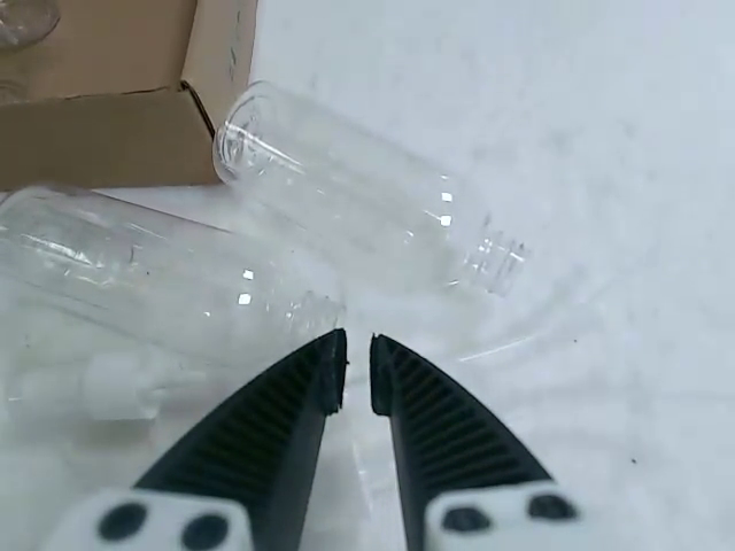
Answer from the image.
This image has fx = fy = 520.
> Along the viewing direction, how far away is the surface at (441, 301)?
18.4 cm
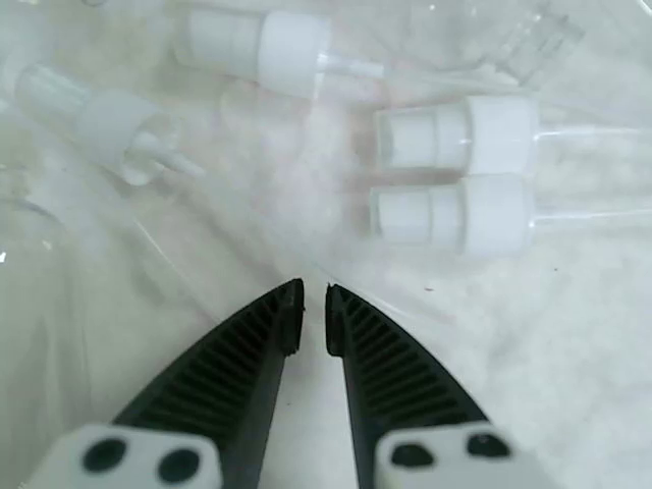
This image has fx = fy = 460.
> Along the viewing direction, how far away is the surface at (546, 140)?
14.1 cm
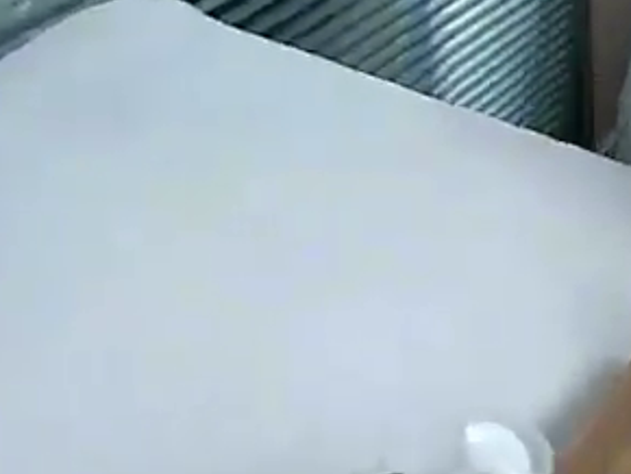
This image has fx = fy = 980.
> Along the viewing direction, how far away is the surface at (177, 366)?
49.4 cm
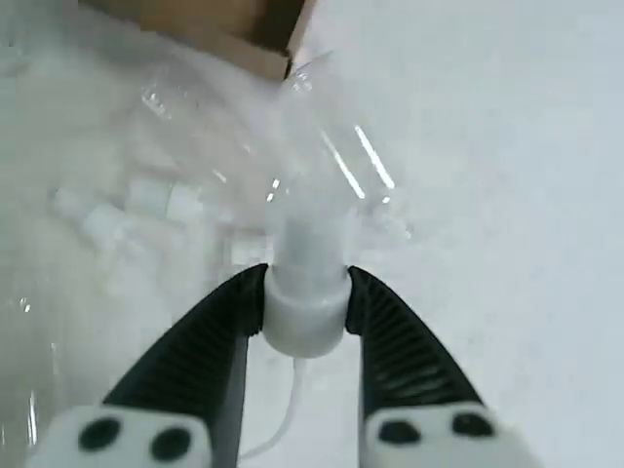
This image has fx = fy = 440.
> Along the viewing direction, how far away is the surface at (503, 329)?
29.2 cm
